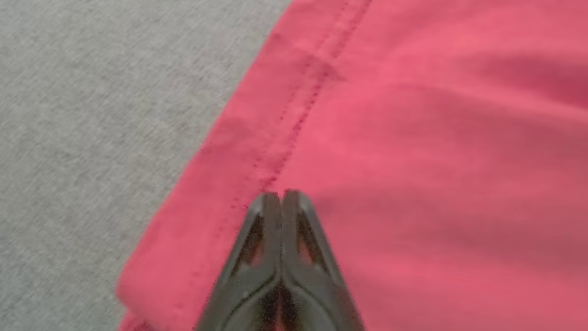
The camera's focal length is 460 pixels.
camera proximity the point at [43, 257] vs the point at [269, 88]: The point at [269, 88].
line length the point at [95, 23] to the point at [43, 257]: 109 mm.
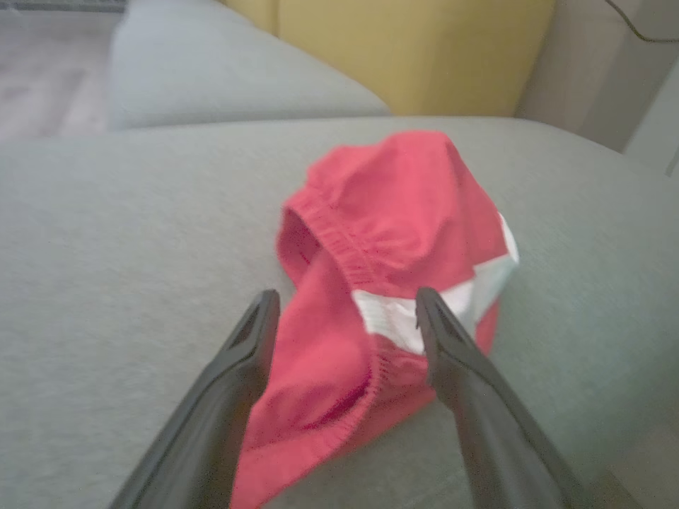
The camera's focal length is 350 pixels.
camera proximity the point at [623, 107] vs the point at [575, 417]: The point at [575, 417].
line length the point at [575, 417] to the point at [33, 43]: 3543 mm.
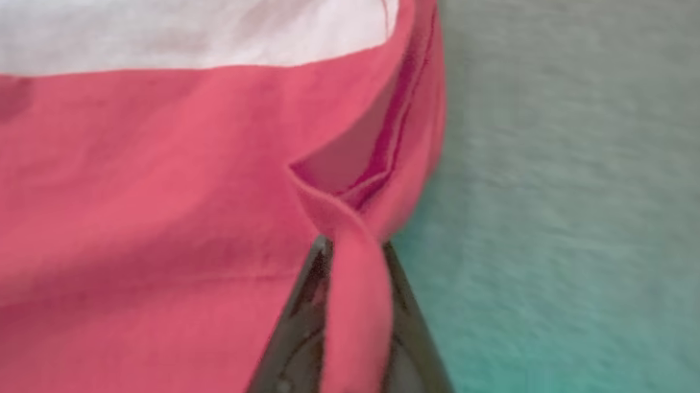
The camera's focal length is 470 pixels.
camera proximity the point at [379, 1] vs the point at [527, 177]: The point at [527, 177].
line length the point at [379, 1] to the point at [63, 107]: 99 mm.
